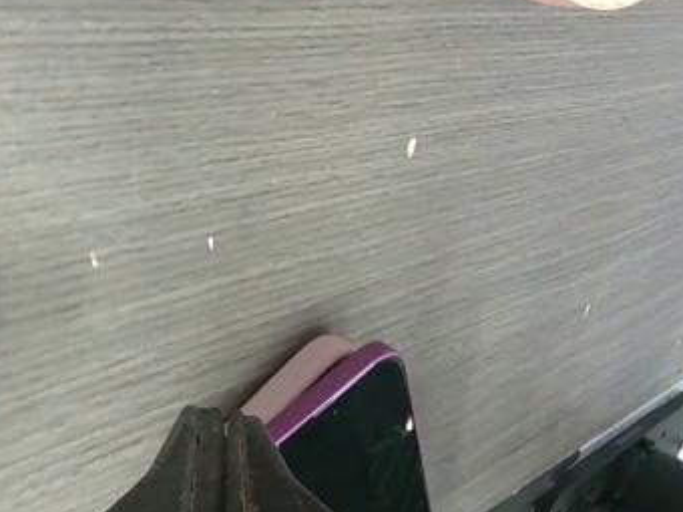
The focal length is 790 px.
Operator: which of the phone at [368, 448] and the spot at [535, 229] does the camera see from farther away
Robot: spot at [535, 229]
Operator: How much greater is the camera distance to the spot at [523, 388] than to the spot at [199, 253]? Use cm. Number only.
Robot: 17.4
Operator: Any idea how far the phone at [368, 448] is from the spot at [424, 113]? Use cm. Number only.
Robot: 10.5
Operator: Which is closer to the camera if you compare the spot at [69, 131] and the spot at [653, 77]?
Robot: spot at [69, 131]
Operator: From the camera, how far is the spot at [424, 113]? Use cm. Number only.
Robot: 25.1
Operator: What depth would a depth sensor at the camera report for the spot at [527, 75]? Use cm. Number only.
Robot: 28.8
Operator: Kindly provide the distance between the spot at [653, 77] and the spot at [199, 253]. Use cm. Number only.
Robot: 24.9
